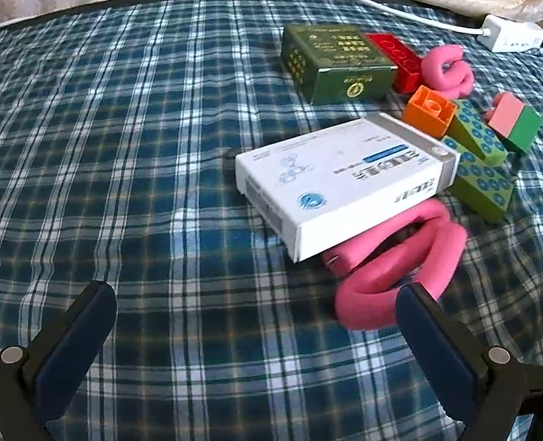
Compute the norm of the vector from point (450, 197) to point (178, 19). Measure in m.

0.295 m

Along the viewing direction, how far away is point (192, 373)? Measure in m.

0.123 m

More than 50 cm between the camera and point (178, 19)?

no

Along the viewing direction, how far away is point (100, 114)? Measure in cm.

19.8 cm

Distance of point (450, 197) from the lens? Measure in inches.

7.2 in

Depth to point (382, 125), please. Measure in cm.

17.7 cm

